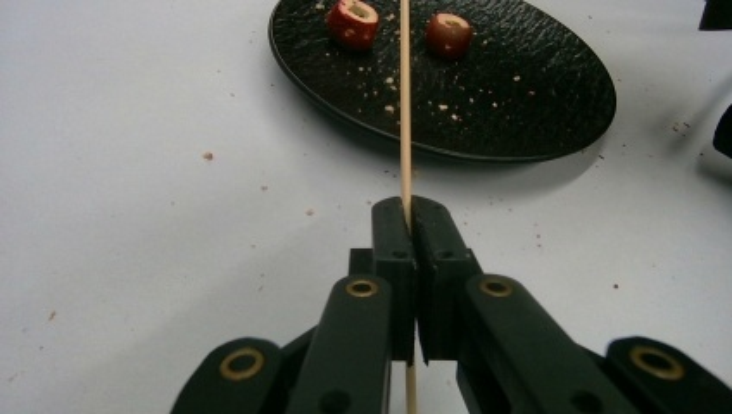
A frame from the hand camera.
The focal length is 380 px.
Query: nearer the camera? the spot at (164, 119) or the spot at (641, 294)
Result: the spot at (641, 294)
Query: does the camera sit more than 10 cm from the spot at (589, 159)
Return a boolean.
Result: true
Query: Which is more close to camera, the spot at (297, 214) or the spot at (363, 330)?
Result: the spot at (363, 330)
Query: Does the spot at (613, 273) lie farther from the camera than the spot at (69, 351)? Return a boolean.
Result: true
